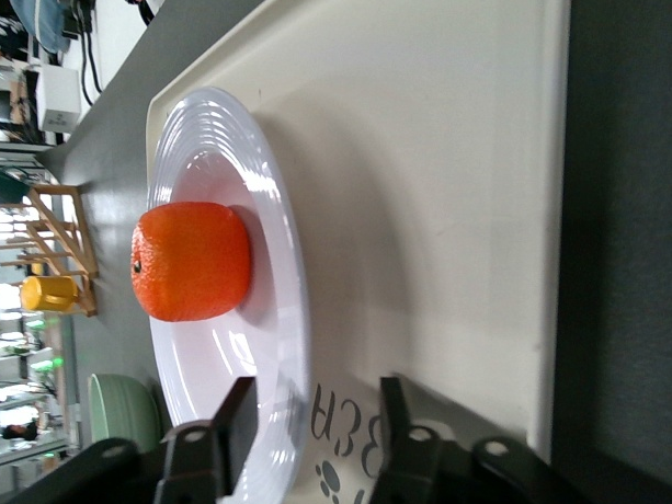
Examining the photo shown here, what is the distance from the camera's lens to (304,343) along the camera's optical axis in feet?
0.50

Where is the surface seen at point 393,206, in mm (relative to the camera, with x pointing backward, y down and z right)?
(-160, -17, 21)

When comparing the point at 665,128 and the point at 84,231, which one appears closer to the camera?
the point at 665,128

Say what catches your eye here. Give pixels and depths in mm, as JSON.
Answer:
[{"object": "orange", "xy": [193, 262], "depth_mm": 219}]

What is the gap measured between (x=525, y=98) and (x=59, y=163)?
1.28 meters

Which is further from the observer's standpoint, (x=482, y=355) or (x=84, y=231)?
(x=84, y=231)

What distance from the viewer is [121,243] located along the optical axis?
0.57m

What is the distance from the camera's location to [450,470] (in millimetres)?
107

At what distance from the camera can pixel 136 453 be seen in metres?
0.11

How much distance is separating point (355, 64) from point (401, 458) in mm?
144

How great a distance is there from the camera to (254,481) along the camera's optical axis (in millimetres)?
194

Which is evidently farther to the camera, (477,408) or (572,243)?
(477,408)

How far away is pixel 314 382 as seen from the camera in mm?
207

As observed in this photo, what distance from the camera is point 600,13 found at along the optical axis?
0.10 metres

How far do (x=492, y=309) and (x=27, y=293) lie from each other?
36.07 inches

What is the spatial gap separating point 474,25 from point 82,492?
0.533 ft

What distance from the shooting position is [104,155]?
24.31 inches

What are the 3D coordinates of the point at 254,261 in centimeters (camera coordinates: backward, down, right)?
(-24.2, 0.5, -4.6)
